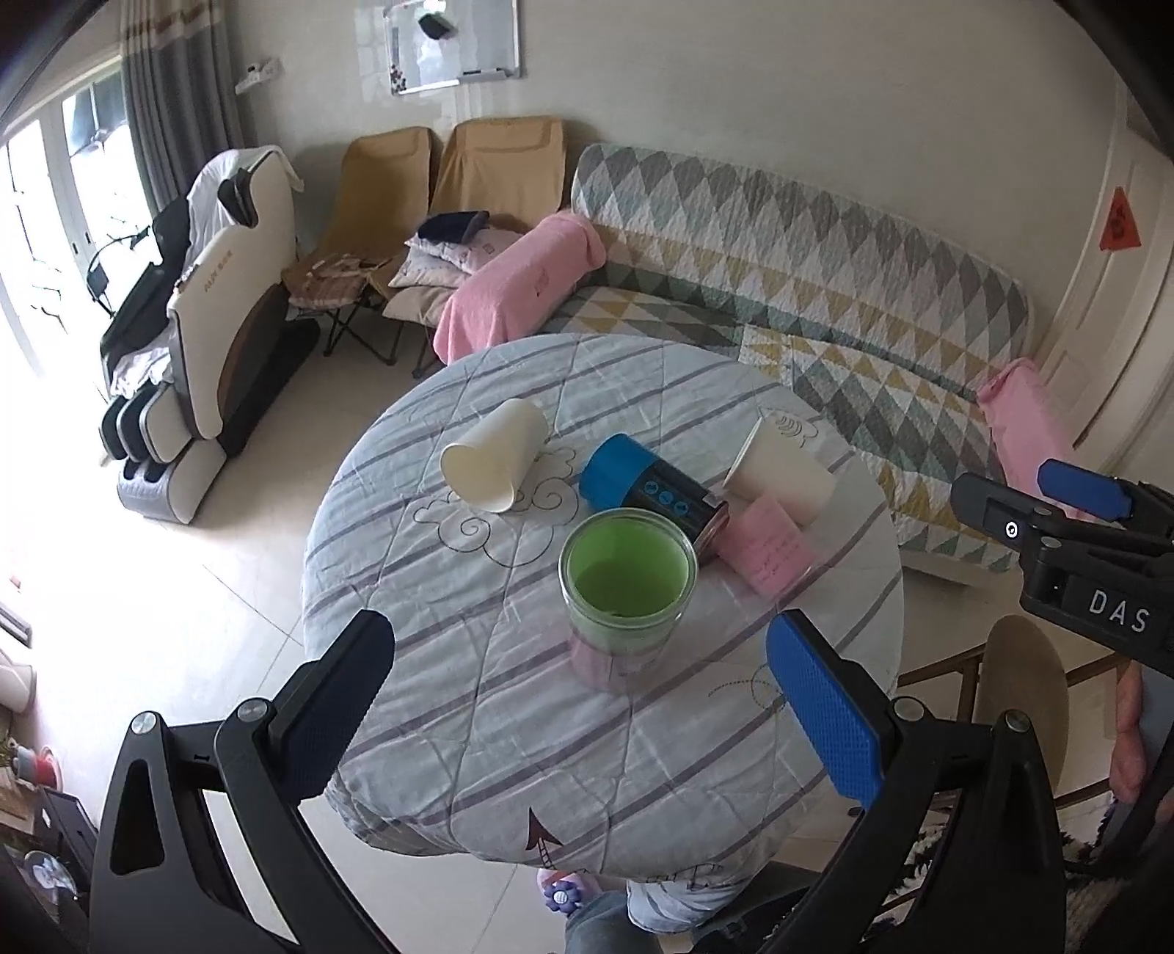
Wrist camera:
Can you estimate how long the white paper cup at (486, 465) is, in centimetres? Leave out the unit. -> 10.1
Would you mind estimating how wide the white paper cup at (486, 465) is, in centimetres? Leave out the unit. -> 6.1
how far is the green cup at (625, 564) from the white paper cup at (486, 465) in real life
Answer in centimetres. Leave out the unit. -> 15.4
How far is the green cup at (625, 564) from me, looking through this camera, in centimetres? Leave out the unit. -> 24.7
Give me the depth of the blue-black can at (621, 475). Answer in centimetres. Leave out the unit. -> 34.5
